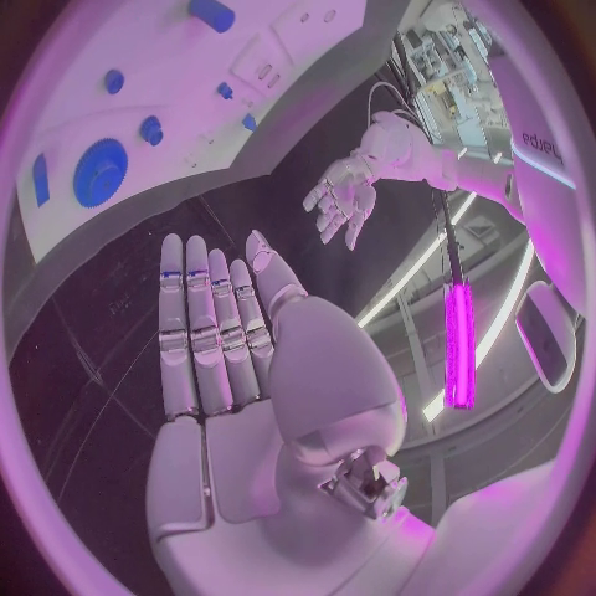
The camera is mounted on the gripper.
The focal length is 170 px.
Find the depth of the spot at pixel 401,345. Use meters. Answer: 2.51 m
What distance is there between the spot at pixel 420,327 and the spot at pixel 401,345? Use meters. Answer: 0.42 m
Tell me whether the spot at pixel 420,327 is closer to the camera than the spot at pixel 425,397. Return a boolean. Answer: false
